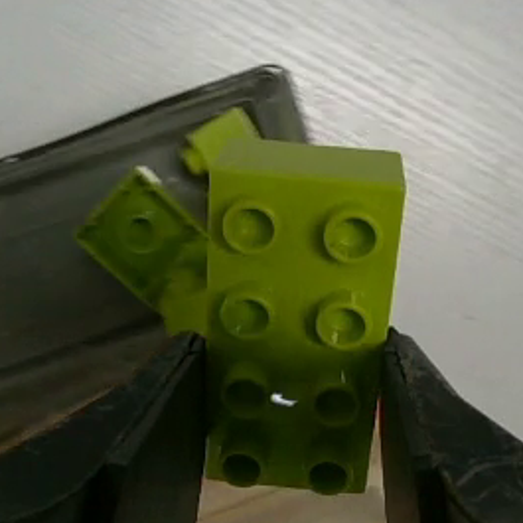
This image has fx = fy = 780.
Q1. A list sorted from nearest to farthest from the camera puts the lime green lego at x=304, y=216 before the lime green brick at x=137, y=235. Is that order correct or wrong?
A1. correct

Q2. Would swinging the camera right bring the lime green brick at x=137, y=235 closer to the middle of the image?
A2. no

